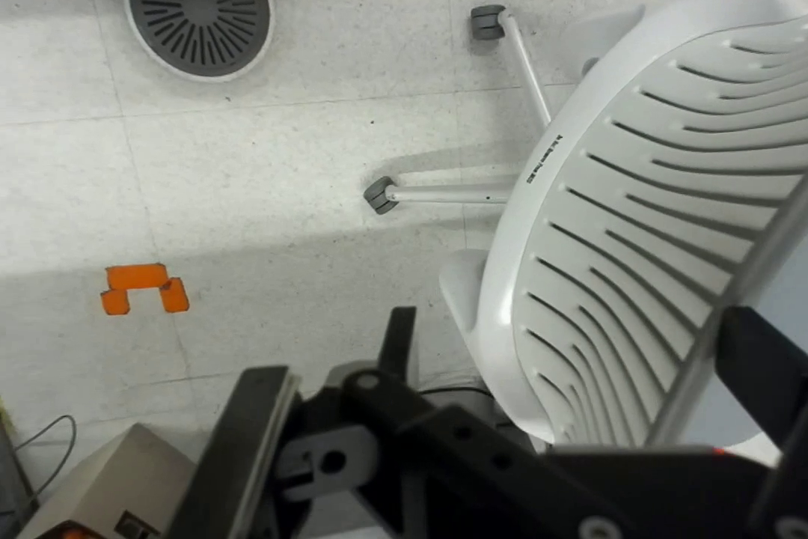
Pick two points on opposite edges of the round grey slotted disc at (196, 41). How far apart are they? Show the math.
Real size ~ 22.4 cm
Endpoints: (138, 41), (271, 41)
Size in the image = 271 - 138 = 133 px
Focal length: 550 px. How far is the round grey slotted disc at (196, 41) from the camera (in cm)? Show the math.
Distance = focal length * real size / size in the image = 550 * 22.4 / 133 = 92.6 cm
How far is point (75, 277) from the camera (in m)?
1.057
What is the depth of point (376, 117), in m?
1.061
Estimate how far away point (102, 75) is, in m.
0.965
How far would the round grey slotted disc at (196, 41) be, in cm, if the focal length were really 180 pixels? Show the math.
Distance = focal length * real size / size in the image = 180 * 22.4 / 133 = 30.3 cm
